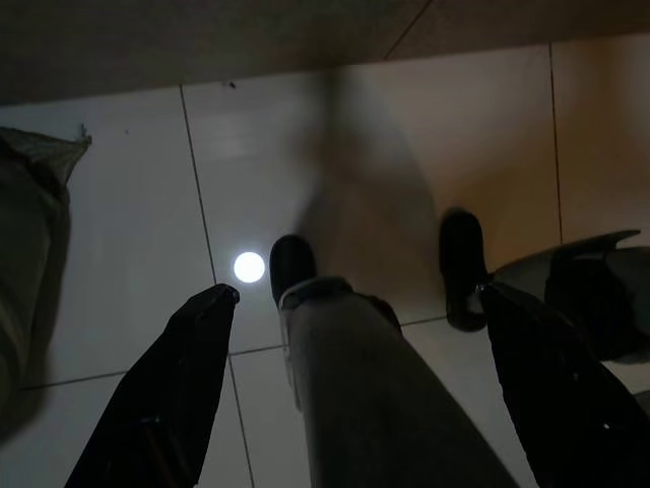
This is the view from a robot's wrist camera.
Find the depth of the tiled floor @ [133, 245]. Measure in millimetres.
roughly 637 mm
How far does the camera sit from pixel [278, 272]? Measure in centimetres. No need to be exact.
roughly 63 cm
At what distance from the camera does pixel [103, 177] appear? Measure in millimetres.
roughly 622 mm
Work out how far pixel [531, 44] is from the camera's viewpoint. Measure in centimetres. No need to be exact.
roughly 60 cm
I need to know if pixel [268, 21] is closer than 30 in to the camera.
yes
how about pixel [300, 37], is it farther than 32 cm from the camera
yes
